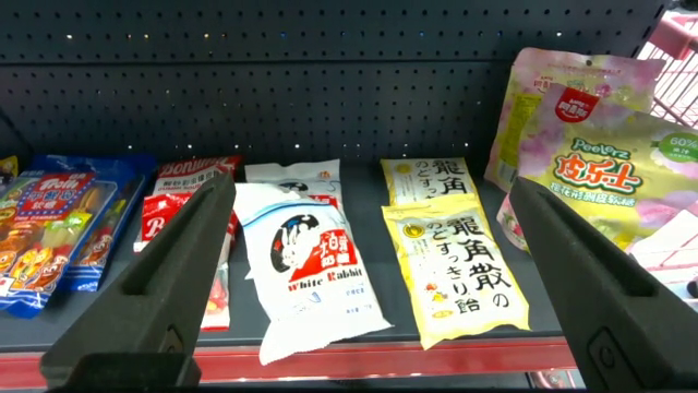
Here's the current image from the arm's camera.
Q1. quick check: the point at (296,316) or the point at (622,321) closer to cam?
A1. The point at (622,321)

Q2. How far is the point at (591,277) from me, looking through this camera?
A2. 8.5 centimetres

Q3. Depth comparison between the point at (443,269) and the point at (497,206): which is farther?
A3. The point at (497,206)

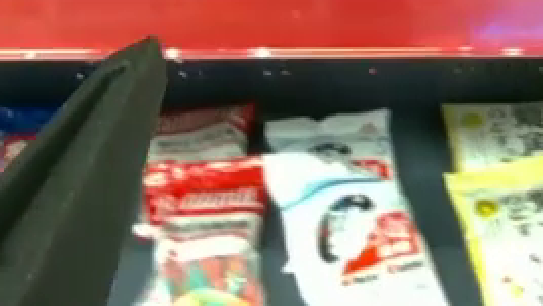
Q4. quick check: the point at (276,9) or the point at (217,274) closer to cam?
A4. The point at (276,9)

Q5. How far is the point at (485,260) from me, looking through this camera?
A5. 53.0 centimetres

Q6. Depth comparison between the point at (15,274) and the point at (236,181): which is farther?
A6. The point at (236,181)

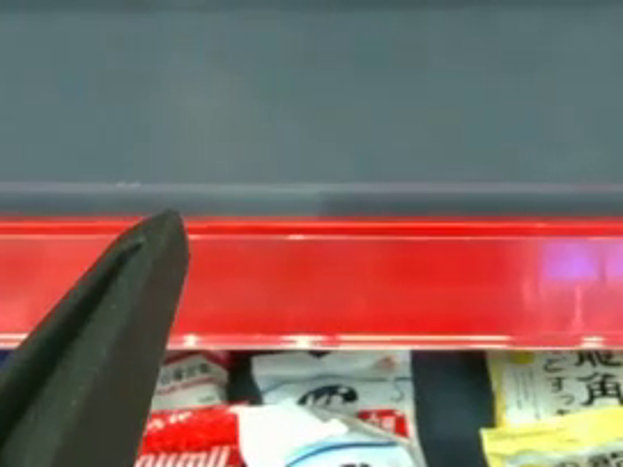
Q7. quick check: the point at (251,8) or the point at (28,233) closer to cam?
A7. The point at (28,233)

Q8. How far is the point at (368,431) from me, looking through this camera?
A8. 46.7 centimetres

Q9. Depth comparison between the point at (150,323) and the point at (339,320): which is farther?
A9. The point at (339,320)

